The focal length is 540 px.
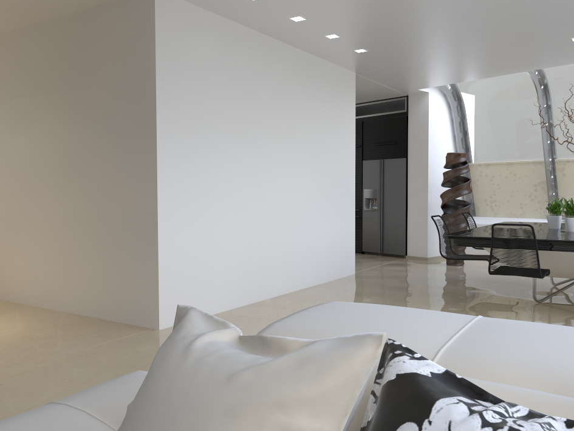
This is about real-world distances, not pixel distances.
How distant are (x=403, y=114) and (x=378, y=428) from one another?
928cm

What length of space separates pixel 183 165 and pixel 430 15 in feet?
9.16

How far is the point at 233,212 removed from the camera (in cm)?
548

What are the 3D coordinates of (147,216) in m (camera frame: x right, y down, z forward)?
(-1.21, 0.01, 4.69)

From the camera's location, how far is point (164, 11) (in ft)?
15.2

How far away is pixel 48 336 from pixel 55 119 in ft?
7.11

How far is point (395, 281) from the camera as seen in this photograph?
7195mm

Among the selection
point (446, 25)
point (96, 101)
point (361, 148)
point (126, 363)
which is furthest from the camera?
point (361, 148)

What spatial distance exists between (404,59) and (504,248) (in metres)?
3.05

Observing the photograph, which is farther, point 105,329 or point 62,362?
point 105,329

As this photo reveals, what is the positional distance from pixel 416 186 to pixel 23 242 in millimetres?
6336

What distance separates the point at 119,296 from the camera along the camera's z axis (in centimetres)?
492

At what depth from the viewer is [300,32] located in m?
5.79

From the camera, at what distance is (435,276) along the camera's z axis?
760cm

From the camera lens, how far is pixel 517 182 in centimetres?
941

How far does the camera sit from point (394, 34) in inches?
232

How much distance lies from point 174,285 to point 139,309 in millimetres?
373

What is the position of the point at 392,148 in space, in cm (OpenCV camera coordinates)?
(192, -122, 981)

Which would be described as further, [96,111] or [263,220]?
[263,220]

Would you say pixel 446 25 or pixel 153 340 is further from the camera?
pixel 446 25

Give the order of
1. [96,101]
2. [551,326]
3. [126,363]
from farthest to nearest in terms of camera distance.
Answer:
[96,101] → [126,363] → [551,326]

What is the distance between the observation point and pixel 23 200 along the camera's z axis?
5.72 metres

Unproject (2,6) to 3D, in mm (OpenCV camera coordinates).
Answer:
(-2616, -1923, 4985)
